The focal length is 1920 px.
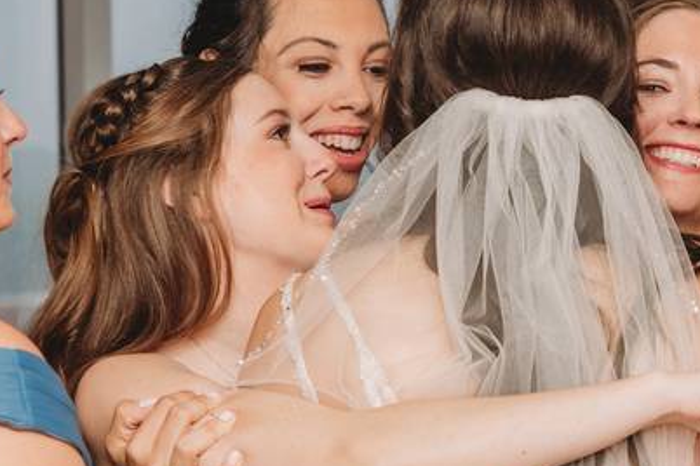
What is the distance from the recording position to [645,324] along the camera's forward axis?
1.86 metres

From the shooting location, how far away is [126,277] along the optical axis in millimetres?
2336

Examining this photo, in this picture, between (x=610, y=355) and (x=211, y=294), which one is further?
(x=211, y=294)

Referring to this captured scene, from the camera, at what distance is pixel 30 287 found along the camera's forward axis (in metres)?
4.05

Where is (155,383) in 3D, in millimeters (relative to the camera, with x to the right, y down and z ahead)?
(-228, 177, 2254)

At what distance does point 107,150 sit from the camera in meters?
2.40

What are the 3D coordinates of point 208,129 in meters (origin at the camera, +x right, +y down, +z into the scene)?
(-0.18, -0.13, 2.39)

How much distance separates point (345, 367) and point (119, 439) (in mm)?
355

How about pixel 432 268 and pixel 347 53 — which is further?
pixel 347 53

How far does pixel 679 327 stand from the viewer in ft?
6.14

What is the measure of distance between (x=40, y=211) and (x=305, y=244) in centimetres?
174

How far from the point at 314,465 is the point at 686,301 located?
0.41 m

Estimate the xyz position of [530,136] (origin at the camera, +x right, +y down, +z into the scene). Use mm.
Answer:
(174, -93, 1848)

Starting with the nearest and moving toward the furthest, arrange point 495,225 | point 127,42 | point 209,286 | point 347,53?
1. point 495,225
2. point 209,286
3. point 347,53
4. point 127,42

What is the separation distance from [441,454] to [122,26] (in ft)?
8.12

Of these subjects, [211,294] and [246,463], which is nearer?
[246,463]

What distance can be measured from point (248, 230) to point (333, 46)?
568 mm

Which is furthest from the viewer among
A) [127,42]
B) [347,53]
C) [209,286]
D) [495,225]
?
[127,42]

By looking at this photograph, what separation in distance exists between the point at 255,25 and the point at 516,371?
1171 millimetres

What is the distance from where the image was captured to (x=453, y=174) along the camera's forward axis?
184 centimetres

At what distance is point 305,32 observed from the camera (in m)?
2.85

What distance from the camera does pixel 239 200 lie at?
237 centimetres

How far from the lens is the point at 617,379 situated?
5.99 ft
